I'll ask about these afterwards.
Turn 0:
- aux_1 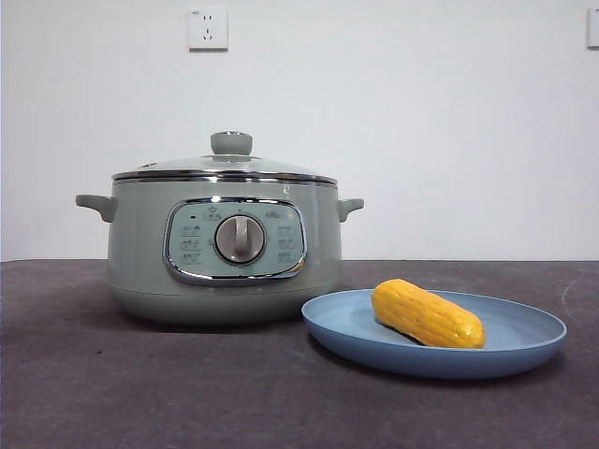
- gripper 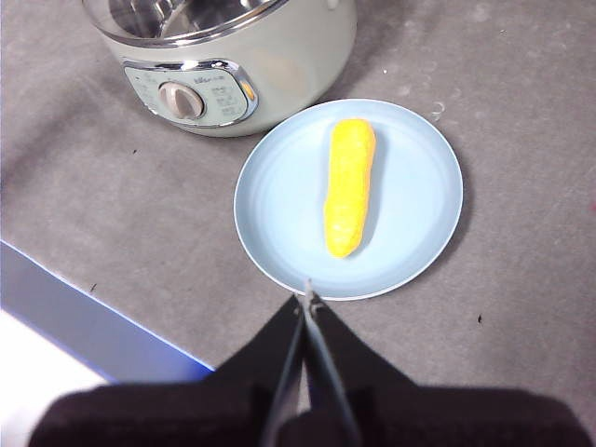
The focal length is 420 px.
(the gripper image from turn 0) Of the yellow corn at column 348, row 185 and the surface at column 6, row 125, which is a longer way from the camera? surface at column 6, row 125
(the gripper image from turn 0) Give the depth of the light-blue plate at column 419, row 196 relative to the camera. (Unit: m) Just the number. 0.372
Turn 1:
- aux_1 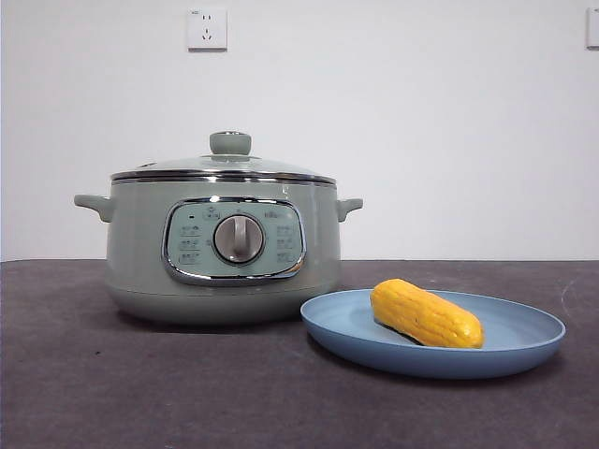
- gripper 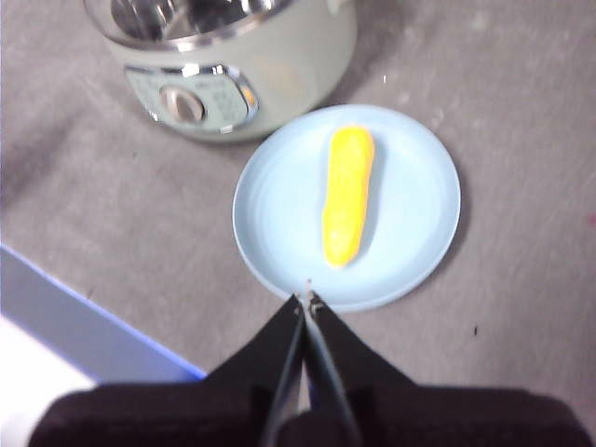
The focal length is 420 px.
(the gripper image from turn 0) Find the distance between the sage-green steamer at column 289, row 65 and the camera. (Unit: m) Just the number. 0.370
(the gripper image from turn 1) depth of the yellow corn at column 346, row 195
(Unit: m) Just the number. 0.358
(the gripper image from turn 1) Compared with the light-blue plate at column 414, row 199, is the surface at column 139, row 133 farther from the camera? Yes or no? Yes.
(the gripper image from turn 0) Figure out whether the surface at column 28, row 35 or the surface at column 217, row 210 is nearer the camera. surface at column 217, row 210
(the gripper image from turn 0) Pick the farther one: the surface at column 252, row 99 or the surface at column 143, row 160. surface at column 143, row 160
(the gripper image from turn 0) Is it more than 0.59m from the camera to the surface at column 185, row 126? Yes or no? No.
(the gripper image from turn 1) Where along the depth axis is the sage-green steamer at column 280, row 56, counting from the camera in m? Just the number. 0.356
